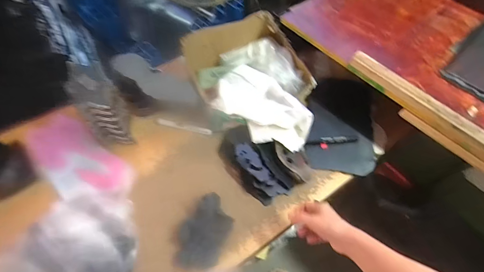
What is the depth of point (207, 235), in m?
0.566
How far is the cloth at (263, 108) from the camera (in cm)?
73.0
